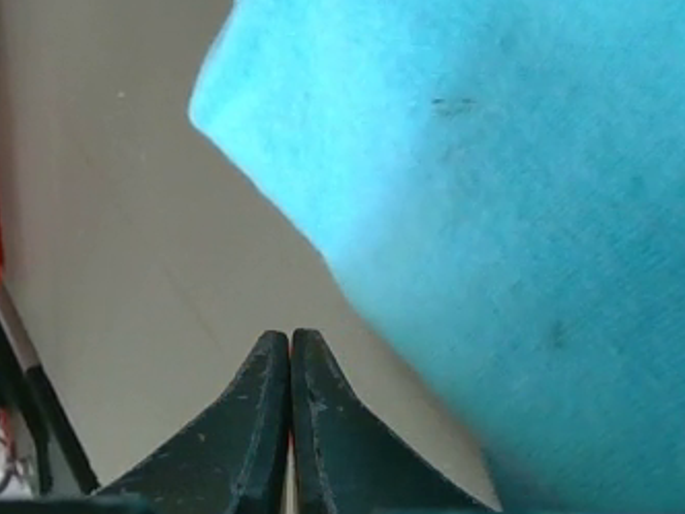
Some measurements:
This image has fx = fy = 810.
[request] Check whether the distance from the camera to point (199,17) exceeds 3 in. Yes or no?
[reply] Yes
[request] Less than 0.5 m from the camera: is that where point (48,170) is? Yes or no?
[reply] Yes
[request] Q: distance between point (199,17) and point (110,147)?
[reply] I'd say 89 mm.
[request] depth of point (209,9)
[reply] It's roughly 181 mm from the lens.
